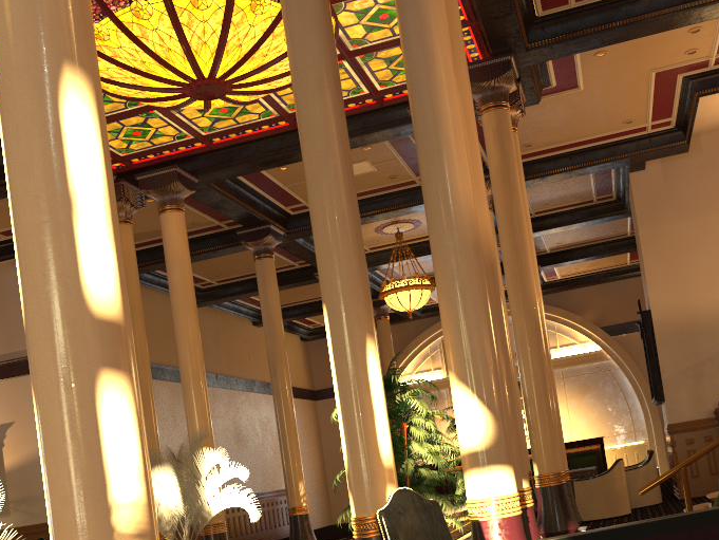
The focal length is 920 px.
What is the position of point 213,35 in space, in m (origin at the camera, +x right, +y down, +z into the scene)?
(-1.46, -2.26, 9.71)

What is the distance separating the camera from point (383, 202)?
55.6 ft

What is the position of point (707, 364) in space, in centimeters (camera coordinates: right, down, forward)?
(612, 161, 1573)

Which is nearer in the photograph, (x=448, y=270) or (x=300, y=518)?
(x=448, y=270)

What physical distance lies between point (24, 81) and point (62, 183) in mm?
365

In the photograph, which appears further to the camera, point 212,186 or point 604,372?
point 604,372

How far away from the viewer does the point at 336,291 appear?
21.3 ft

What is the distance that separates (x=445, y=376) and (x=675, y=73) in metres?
16.0

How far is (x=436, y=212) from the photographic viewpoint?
6.39m

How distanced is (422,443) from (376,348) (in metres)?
0.97

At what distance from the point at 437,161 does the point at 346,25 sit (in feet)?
15.9

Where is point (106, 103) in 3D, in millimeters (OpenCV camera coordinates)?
(-3082, -1960, 11848)

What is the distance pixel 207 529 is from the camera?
40.6 ft

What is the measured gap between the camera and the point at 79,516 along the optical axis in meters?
2.95

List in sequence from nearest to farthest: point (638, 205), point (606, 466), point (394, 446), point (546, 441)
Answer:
point (394, 446) → point (546, 441) → point (638, 205) → point (606, 466)

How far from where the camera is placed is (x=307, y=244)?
60.5ft

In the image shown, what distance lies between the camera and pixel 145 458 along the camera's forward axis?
3128 mm

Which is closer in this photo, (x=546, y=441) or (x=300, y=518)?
(x=546, y=441)

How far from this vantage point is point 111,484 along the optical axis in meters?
2.99

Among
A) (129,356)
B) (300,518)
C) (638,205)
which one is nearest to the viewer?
(129,356)

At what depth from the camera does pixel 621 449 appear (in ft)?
86.2

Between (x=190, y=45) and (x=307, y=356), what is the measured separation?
66.8 ft

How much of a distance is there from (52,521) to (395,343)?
26.1 meters
